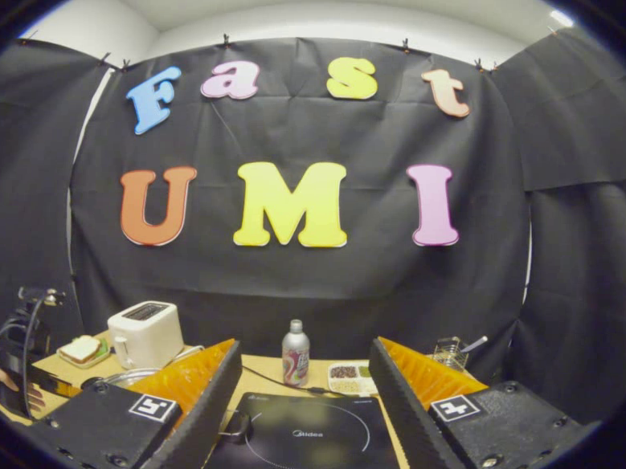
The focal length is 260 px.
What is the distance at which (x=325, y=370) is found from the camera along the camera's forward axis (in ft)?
2.007

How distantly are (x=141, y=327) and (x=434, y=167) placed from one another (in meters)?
1.041

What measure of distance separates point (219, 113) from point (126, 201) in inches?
21.03

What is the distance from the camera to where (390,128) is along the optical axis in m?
0.857

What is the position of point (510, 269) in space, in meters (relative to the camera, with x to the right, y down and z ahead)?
(0.759, 0.142, 0.767)

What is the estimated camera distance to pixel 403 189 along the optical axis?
0.833 m

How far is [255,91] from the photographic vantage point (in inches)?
34.17

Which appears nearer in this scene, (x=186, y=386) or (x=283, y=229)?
(x=186, y=386)

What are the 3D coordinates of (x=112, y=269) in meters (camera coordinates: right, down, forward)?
(-0.798, 0.150, 0.792)

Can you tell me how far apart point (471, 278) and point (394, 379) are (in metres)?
0.877

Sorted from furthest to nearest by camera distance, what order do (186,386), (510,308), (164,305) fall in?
(510,308) → (164,305) → (186,386)

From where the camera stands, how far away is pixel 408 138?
843mm

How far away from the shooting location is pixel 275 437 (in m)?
0.295

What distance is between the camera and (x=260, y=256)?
83.0 cm

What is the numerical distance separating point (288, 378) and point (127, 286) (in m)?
0.731

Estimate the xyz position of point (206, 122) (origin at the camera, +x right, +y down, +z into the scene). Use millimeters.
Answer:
(-400, -492, 845)

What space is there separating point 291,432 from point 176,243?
75.4 centimetres

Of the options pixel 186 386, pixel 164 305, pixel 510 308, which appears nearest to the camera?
pixel 186 386

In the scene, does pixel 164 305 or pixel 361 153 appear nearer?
pixel 164 305

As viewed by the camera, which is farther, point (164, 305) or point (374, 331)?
point (374, 331)

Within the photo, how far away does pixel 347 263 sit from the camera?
82.5 centimetres

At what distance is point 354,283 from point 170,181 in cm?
76.6

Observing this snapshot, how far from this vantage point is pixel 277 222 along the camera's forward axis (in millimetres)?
847
